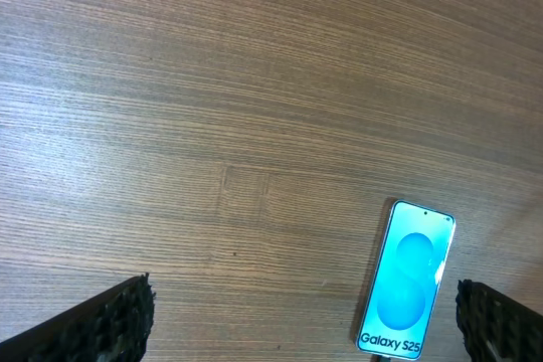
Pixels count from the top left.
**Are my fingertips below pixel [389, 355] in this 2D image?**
no

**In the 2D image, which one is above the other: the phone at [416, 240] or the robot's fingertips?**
the phone at [416, 240]

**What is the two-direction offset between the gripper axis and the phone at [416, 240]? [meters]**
right by 0.102, down by 0.118

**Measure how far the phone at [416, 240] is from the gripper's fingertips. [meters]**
0.244

